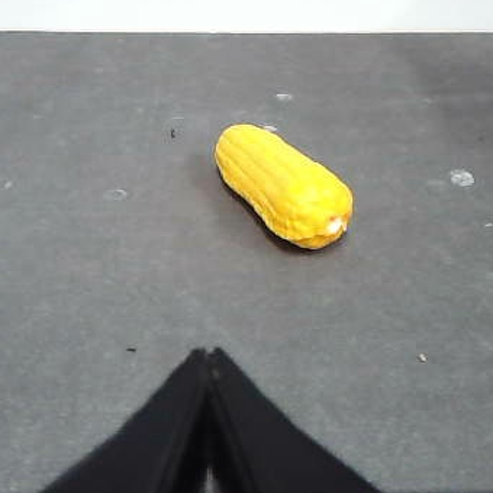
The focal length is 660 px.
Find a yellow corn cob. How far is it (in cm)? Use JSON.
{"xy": [283, 186], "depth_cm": 36.9}
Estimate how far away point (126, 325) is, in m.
0.323
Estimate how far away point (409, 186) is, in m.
0.440
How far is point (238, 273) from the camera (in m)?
0.358
